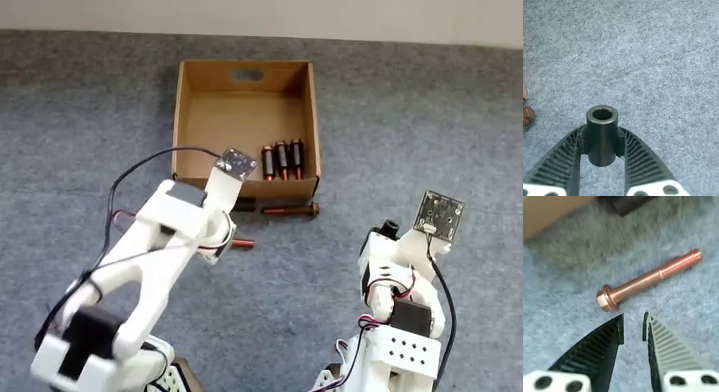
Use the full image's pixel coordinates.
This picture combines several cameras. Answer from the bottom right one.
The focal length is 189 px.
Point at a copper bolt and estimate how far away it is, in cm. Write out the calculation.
Position in the image: (645, 281)
Edges: (599, 304), (690, 251)
Apparent size = sqrt((690 - 599)^2 + (304 - 251)^2) = 105 px
Real size: about 7.1 cm
Depth = focal length * real size / apparent size = 189 * 7.1 / 105 = 12.8 cm
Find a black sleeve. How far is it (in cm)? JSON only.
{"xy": [629, 199], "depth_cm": 10.4}
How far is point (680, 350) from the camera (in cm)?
9.3
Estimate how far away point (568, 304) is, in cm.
14.4
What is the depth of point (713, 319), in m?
0.144
